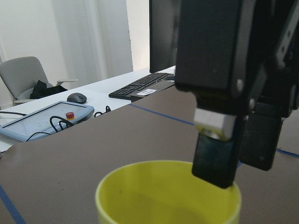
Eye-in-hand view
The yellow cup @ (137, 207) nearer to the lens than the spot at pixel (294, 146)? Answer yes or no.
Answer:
yes
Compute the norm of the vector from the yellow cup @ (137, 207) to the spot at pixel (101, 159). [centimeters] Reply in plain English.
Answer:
The distance from the yellow cup @ (137, 207) to the spot at pixel (101, 159) is 33.4 centimeters.
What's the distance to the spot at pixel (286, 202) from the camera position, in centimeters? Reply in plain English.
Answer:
From where the picture was taken, the spot at pixel (286, 202) is about 33.2 centimeters away.
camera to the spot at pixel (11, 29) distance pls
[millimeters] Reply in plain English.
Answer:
The spot at pixel (11, 29) lies at roughly 2101 millimeters from the camera.
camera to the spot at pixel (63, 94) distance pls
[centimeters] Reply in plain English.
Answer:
The z-distance from the camera to the spot at pixel (63, 94) is 121.6 centimeters.
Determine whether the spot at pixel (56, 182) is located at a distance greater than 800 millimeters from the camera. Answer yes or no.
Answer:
no
